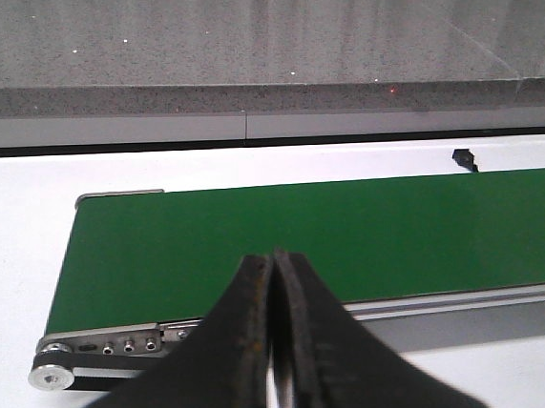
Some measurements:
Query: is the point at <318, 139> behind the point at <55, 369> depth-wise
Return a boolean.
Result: True
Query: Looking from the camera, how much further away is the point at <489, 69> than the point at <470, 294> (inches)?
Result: 10.8 inches
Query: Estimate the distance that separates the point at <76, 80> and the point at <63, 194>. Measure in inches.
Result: 5.6 inches
